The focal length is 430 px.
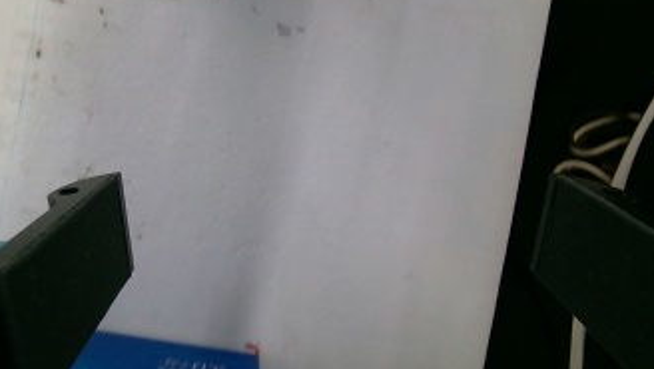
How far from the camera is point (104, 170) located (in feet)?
0.759

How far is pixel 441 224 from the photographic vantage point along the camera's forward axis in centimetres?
27.2

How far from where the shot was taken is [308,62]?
0.253m

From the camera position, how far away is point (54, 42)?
22.5 cm

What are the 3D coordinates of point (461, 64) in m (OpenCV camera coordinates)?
(0.082, -0.074, 0.272)

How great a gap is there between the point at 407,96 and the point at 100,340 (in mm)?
221

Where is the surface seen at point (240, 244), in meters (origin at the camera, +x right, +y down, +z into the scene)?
(-0.050, 0.034, 0.247)

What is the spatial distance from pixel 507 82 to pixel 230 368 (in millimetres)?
235

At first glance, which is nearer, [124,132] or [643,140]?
[124,132]

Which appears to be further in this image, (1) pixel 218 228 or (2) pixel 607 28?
(2) pixel 607 28

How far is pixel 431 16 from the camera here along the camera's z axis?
0.268 meters

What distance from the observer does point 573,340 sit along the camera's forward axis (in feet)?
1.257

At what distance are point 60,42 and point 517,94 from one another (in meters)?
0.272

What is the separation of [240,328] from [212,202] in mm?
75

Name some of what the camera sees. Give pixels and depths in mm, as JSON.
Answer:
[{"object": "white sheet", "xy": [300, 190], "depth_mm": 254}]

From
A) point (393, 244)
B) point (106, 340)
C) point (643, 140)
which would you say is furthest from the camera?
point (643, 140)

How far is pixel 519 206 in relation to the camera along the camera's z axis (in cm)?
38.6

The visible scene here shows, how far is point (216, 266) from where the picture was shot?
9.63 inches
